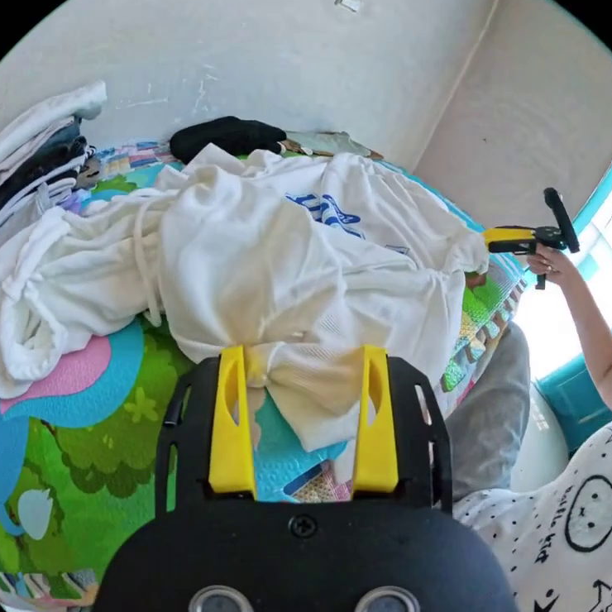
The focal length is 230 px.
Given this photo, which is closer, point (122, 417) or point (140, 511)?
point (140, 511)

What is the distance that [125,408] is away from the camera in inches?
5.49

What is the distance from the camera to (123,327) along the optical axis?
18.4cm

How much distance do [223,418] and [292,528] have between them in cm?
4.6

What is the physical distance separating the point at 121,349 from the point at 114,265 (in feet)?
0.246

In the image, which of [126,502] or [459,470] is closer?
[126,502]

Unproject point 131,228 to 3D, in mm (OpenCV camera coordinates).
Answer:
(-155, -75, 172)

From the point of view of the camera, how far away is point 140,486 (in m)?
0.109

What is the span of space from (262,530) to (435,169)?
1.928 meters

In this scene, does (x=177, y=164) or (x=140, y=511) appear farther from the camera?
(x=177, y=164)

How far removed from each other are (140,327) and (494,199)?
1.840m

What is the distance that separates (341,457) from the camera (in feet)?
0.537

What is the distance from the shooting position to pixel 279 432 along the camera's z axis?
164mm

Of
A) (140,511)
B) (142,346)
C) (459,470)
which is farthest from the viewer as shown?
(459,470)

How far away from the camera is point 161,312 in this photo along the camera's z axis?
18.3 cm

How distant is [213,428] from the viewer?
0.229 feet

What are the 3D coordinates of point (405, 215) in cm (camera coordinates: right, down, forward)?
(18.6, -17.6, 40.6)

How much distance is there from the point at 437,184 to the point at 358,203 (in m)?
1.489

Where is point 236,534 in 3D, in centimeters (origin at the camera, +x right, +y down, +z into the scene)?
(-1.7, 5.2, 3.5)

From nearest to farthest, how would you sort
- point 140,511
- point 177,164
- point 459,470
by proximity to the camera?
point 140,511 → point 459,470 → point 177,164

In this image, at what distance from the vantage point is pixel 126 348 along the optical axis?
0.564 ft

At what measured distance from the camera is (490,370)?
13.99 inches

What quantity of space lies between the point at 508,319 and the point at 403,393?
0.442 metres
